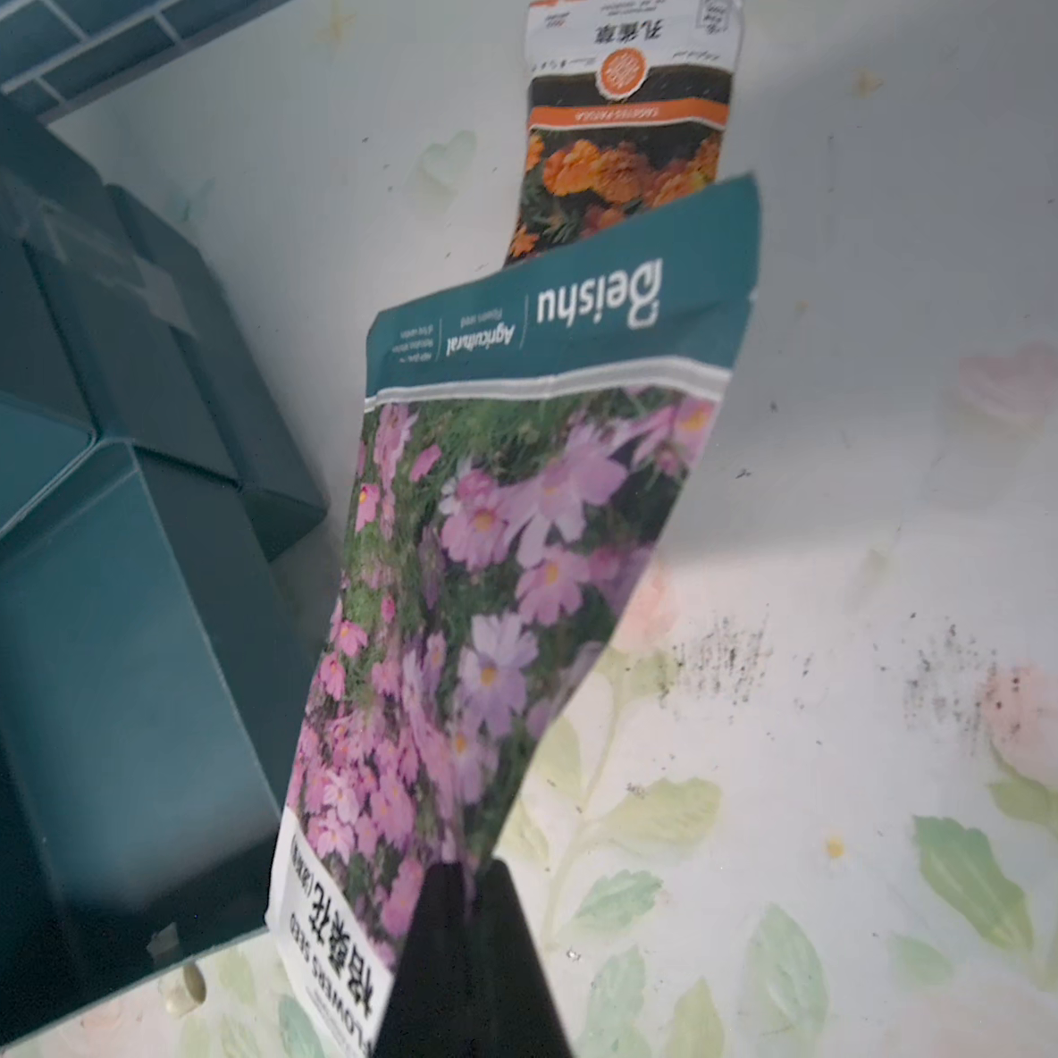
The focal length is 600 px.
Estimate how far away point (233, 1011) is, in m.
0.34
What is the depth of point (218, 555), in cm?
24.0
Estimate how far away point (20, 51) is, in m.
0.47
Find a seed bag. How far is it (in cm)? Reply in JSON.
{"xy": [548, 378], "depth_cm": 9.6}
